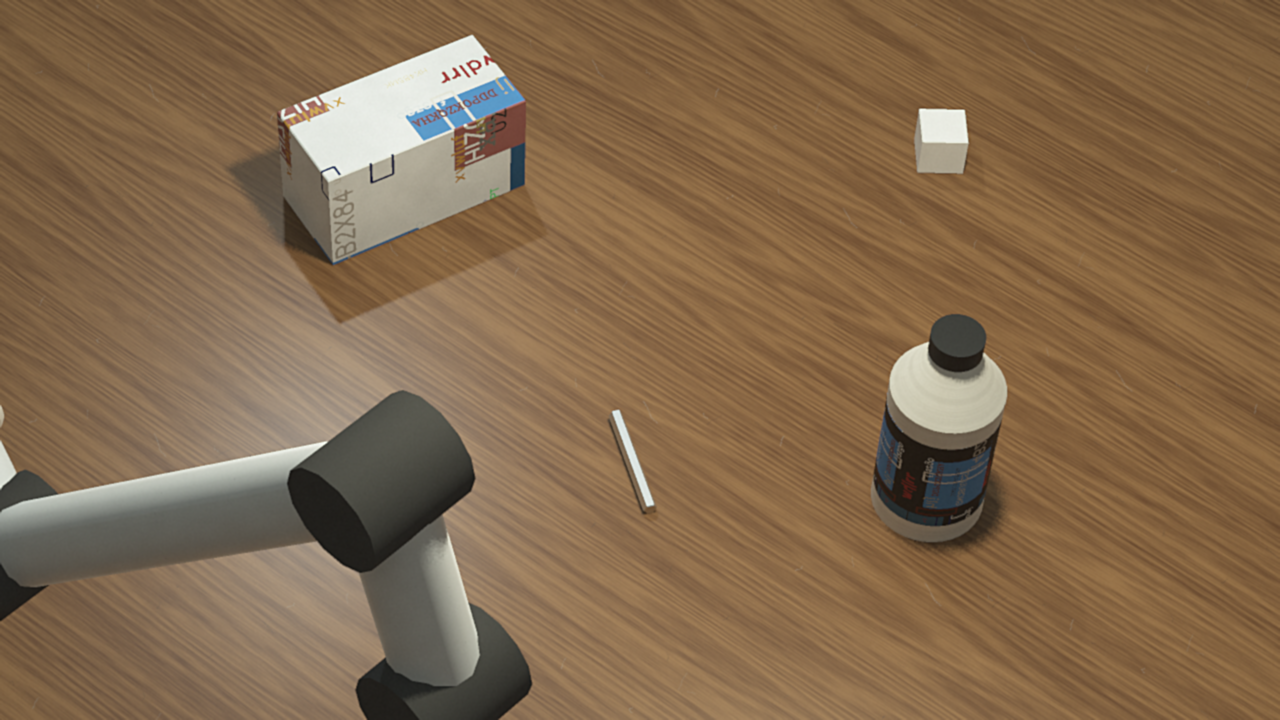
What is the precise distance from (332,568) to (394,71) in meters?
0.324

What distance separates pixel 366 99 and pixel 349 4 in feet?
0.583

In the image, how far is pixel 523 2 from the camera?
6.273ft

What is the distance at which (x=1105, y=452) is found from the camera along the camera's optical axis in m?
1.694

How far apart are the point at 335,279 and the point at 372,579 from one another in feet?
1.643

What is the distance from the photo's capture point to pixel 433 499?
125.2cm

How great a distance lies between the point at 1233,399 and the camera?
5.653 feet

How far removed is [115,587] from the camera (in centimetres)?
160.5

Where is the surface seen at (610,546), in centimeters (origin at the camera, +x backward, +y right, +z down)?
(-163.6, -1.7, 10.5)

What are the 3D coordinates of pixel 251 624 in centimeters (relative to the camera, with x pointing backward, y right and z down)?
(-159.3, -21.2, 14.4)

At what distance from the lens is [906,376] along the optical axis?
62.19 inches

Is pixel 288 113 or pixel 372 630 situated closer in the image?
pixel 372 630

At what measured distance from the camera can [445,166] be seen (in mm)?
1752

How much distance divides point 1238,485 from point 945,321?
236 mm

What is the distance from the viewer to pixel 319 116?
173.5 centimetres
